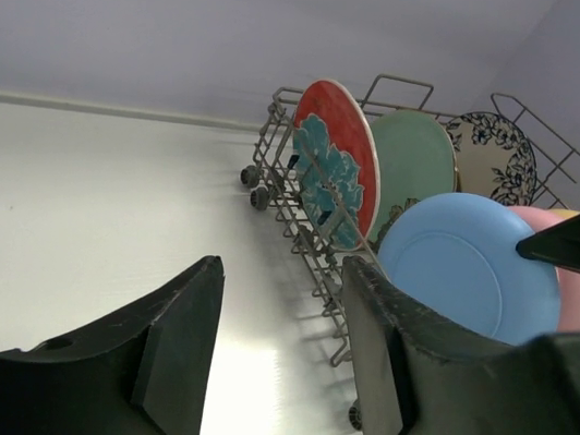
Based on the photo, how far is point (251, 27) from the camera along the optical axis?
66.7 centimetres

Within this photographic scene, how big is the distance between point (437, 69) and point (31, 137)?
74.4 centimetres

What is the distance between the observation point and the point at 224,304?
0.500m

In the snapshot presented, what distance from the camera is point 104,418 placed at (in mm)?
61

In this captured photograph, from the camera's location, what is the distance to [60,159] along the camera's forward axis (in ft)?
1.797

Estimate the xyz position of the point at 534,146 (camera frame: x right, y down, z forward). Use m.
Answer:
(0.505, -0.146, 0.864)

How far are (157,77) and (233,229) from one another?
285mm

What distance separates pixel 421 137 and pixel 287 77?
12.02 inches

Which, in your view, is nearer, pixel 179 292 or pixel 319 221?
pixel 179 292

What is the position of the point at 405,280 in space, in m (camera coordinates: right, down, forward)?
(0.127, 0.070, 0.467)

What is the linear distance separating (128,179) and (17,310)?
0.221m

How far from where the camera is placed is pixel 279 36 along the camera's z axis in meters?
0.695

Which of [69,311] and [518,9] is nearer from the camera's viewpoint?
[69,311]

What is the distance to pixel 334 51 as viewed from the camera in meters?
0.753

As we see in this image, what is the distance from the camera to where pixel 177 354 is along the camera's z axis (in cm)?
9.4

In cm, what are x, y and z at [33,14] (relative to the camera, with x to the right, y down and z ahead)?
(-33.2, -26.3, 55.1)

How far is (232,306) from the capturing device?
0.503 metres

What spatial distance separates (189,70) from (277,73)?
0.154m

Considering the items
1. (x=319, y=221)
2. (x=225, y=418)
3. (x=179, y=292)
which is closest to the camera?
(x=179, y=292)

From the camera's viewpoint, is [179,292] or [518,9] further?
[518,9]

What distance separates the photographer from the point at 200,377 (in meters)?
0.117

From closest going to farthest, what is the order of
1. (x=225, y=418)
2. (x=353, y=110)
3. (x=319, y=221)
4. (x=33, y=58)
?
(x=225, y=418) < (x=353, y=110) < (x=319, y=221) < (x=33, y=58)

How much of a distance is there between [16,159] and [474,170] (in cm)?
65.4
